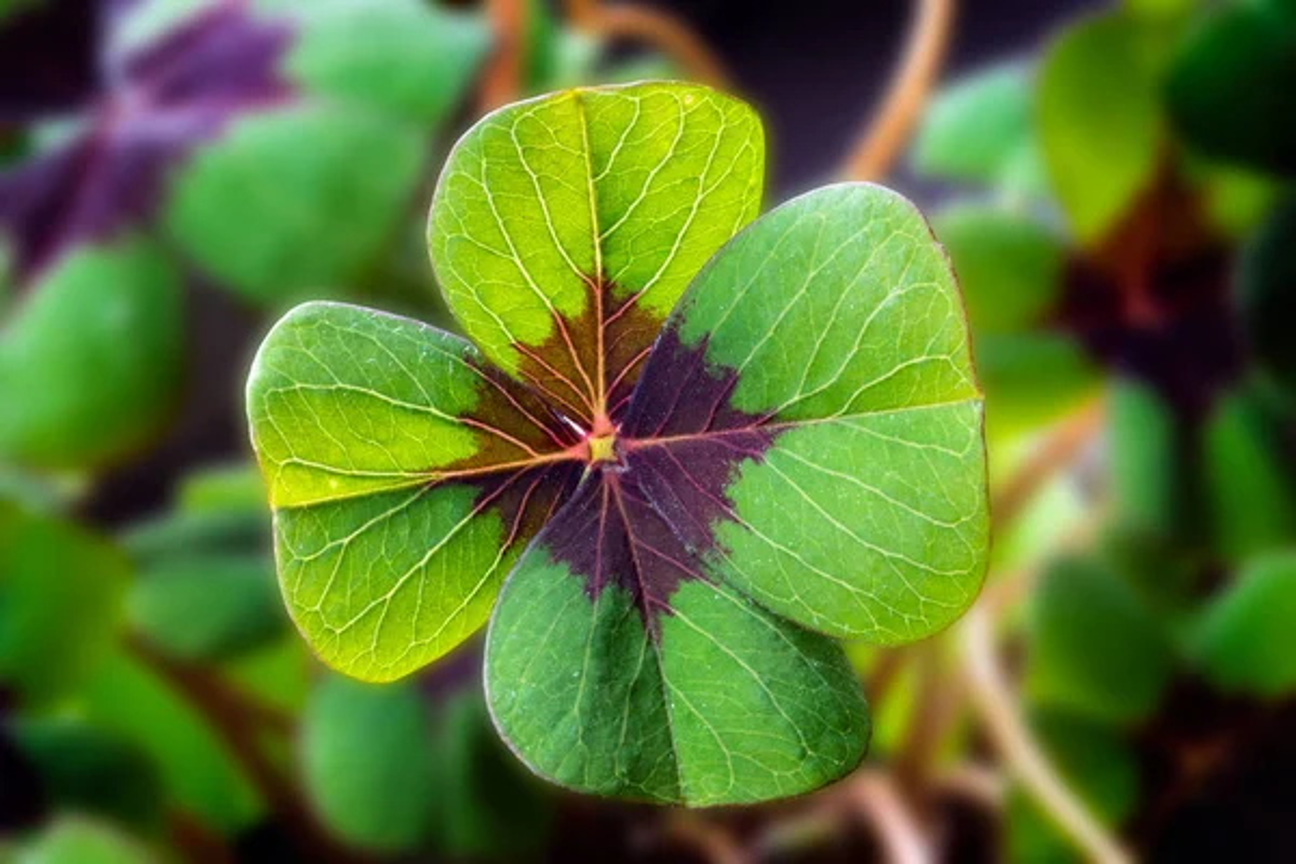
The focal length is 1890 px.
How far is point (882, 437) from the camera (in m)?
0.163
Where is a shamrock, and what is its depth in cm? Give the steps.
Location: (638, 452)
Endpoints: (249, 413), (981, 484)
Size in pixels = sqrt((981 - 249)^2 + (484 - 413)^2) = 735 px
Actual size ≈ 6.5 cm
Depth = focal length * actual size / size in pixels = 1890 * 6.5 / 735 = 16.7 cm
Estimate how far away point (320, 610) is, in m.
0.161
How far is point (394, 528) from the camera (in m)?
0.168
